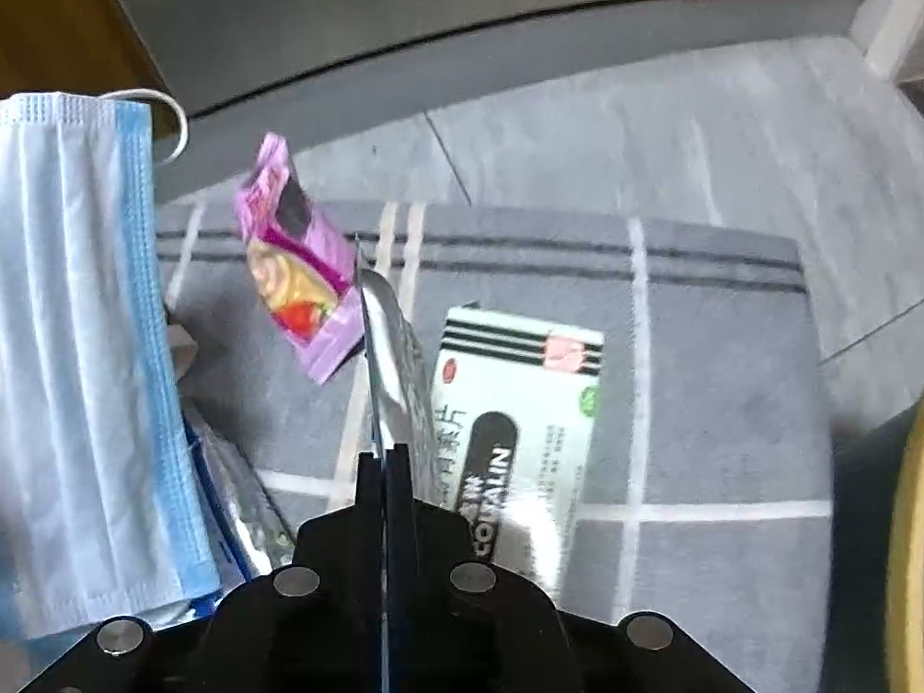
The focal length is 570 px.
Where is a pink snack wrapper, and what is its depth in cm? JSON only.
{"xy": [293, 274], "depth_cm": 25.0}
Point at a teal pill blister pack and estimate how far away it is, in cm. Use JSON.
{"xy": [385, 329], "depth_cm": 14.4}
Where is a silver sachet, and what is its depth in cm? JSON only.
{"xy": [247, 504], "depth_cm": 22.4}
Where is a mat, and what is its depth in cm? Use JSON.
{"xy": [707, 385], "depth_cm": 23.2}
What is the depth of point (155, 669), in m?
0.062
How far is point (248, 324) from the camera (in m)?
0.285
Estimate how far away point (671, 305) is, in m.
0.251
